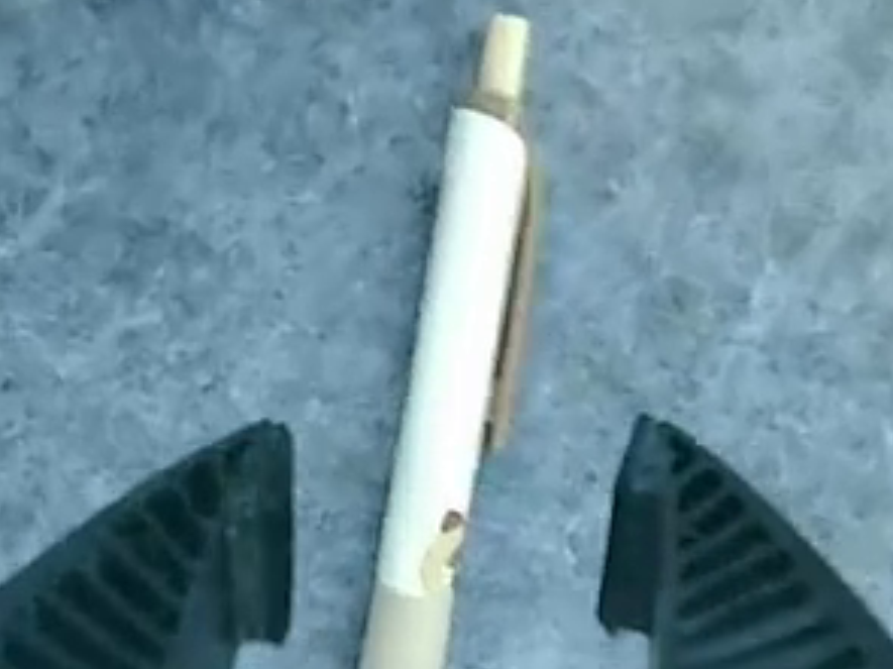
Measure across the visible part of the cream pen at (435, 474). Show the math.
Real size ≈ 1.2 cm
Edge pixels: (390, 467), (477, 482)
Size in the image = √((477 - 390)² + (482 - 467)²) = 88 px
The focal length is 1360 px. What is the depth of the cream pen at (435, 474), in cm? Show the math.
Depth = focal length × real size / size in the image = 1360 × 1.2 / 88 = 18.5 cm
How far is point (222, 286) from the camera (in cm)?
18.5
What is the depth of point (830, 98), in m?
0.188
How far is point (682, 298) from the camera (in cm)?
18.8
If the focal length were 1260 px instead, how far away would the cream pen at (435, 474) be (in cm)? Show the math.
Depth = focal length × real size / size in the image = 1260 × 1.2 / 88 = 17.2 cm
